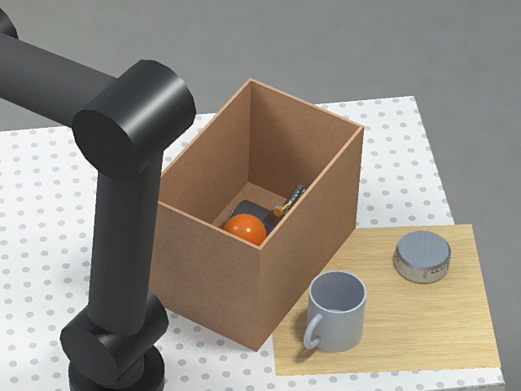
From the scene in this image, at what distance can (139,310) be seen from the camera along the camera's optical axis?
249.6 cm

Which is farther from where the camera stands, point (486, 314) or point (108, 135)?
point (486, 314)

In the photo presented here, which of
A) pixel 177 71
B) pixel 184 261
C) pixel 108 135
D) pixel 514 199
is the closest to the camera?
pixel 108 135

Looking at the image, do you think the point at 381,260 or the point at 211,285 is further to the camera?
the point at 381,260

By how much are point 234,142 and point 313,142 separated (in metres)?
0.125

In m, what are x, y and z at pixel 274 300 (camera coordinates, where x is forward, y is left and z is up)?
(2.682, -0.021, -0.154)

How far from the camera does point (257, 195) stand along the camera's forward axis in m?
2.927

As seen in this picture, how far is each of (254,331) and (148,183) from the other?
455 mm

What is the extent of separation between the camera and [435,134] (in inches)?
158.32

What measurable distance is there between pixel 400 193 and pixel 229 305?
1.375 feet

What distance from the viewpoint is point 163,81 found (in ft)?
7.312

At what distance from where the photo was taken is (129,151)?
2194 mm

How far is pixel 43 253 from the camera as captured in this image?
283.0 centimetres

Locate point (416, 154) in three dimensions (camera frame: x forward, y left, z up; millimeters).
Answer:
(3006, -256, 67)

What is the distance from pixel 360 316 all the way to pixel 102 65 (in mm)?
1638

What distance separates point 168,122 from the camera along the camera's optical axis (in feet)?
7.286

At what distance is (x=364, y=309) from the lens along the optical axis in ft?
8.784
